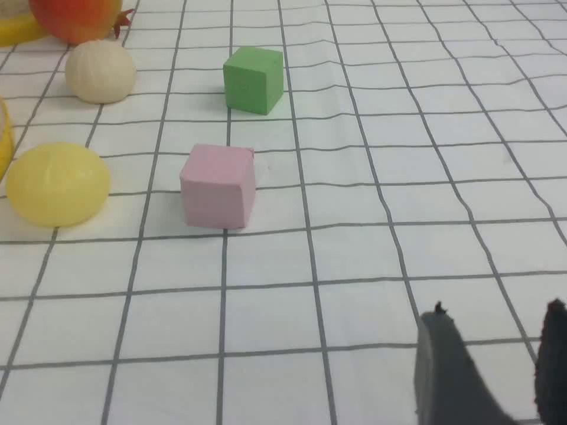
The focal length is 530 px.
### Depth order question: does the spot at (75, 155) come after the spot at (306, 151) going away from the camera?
No.

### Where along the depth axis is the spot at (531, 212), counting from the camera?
0.312 meters.

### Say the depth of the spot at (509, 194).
0.324 meters.

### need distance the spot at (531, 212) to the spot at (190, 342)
0.206 meters.

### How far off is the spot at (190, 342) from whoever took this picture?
0.254 meters.

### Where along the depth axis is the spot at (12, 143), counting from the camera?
0.372 meters.

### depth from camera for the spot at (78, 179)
0.296 meters.

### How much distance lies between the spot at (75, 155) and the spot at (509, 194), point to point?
0.254 meters.

